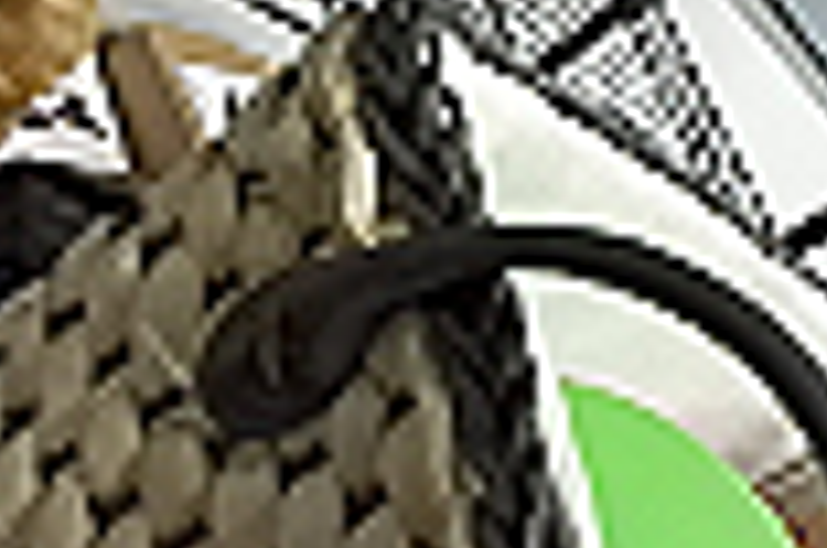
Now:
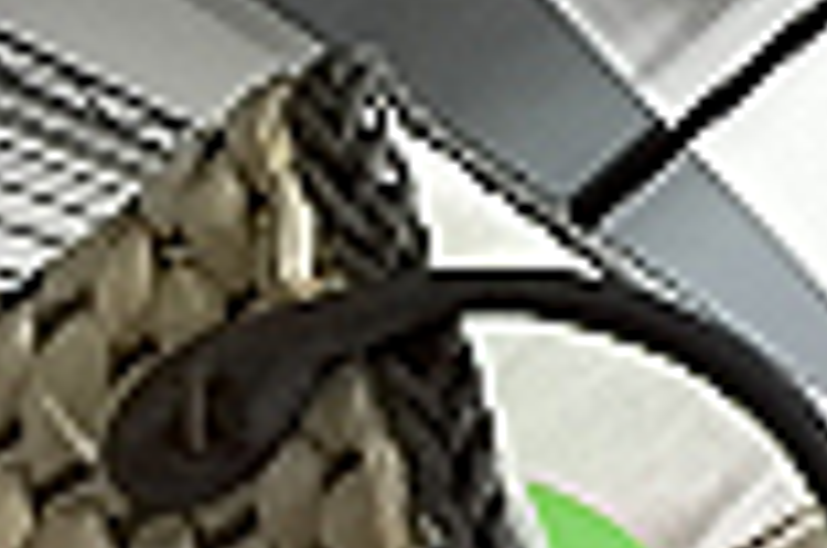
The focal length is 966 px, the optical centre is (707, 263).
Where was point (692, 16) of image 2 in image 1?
out of view
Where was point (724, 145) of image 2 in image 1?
out of view
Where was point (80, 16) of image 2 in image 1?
out of view
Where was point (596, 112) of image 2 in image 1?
out of view
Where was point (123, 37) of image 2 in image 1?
out of view
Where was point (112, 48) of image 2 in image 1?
out of view
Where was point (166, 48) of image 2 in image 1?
out of view
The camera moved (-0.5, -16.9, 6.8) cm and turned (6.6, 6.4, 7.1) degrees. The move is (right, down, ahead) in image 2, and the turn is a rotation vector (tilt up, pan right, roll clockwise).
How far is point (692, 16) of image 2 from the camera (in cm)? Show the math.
Same point in image 1: out of view, so can't triangulate
Depth by eye ≈ 87.2 cm
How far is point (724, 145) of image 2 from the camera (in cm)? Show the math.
Same point in image 1: out of view, so can't triangulate
Depth by eye ≈ 100.7 cm
